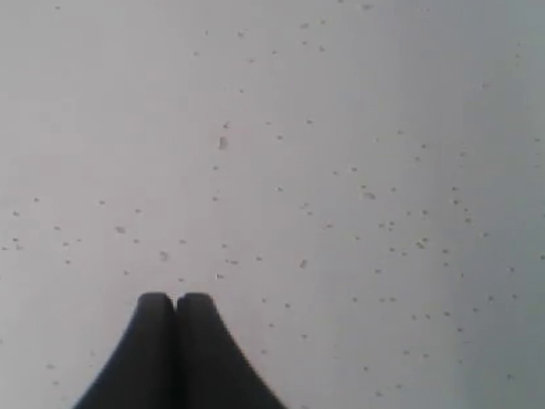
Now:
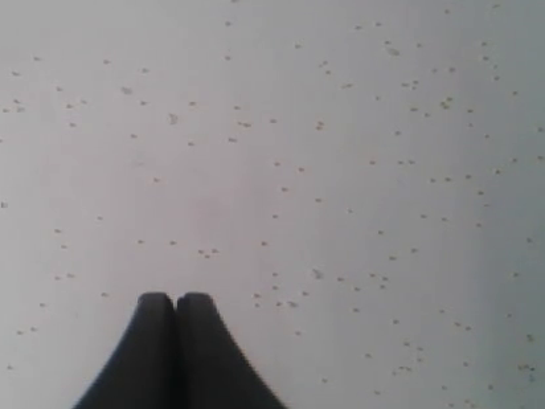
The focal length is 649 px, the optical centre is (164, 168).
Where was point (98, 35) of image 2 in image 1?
[94, 178]
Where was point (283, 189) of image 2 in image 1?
[271, 327]
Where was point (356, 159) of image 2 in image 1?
[339, 297]
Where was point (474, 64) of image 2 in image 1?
[445, 207]
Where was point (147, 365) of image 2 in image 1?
on the gripper
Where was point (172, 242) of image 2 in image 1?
hidden
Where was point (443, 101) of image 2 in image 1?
[419, 242]
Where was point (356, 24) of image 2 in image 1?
[334, 170]
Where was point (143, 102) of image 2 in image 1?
[136, 241]
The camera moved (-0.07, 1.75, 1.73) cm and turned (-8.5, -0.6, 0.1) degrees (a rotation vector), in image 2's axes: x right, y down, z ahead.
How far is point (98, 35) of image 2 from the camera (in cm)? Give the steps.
Match in image 1: (94, 178)
Lens distortion: small
With the camera's turn undone = (94, 178) rotated by (8.5, 0.6, -0.1) degrees = (100, 81)
Parallax in y = 81 - 35 = 46 px
Pixels from centre = 81 - 168 = -87 px
Depth = (focal length * move down - pixels from centre * move ahead) / parallax = (649 * 1.75 - (-87) * 1.73) / 46 = (1135.75 - (-150.51)) / 46 = 1286.26 / 46 = 28.0 cm
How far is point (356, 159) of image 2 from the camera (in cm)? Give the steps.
Match in image 1: (339, 297)
Lens distortion: small
With the camera's turn undone = (339, 297) rotated by (8.5, 0.6, -0.1) degrees = (343, 199)
Parallax in y = 199 - 159 = 40 px
Pixels from centre = 199 - 168 = 31 px
Depth = (focal length * move down - pixels from centre * move ahead) / parallax = (649 * 1.75 - 31 * 1.73) / 40 = (1135.75 - 53.63) / 40 = 1082.12 / 40 = 27.1 cm
